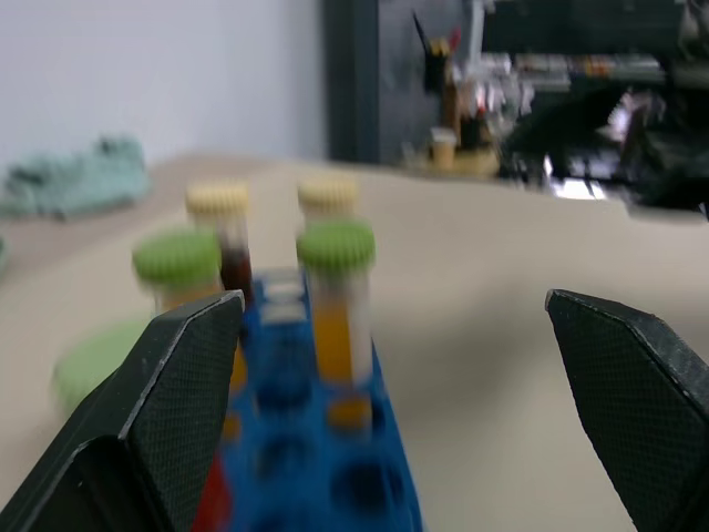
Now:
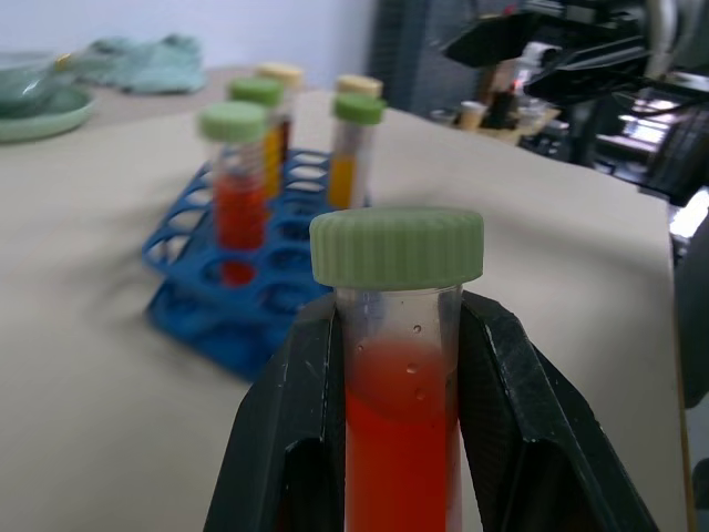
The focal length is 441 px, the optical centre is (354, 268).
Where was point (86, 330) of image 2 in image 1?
out of view
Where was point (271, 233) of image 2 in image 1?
[243, 480]
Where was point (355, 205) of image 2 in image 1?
[360, 372]
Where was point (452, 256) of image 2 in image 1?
moved
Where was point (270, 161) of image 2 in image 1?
hidden
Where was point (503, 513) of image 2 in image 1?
on the gripper
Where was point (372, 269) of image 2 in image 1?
moved
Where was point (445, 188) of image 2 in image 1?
[457, 270]
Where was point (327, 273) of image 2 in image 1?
moved
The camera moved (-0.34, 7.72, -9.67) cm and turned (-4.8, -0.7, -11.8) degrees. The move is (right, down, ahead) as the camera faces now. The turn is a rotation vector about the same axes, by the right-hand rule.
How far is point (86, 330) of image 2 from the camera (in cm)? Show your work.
In image 1: out of view, so can't triangulate
Estimated depth ≈ 23.5 cm
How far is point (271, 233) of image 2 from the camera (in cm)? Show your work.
In image 1: (243, 480)
Lens distortion: small
With the camera's turn undone = (243, 480) rotated by (4.8, 0.7, 11.8) degrees = (216, 411)
Shift in y = 411 - 233 = 178 px
Pixels from centre = 411 - 268 = 143 px
Depth = (focal length × move down - pixels from centre × move ahead) / shift = (441 × 7.72 - 143 × (-9.67)) / 178 = (3404.52 - (-1382.81)) / 178 = 4787.33 / 178 = 26.9 cm
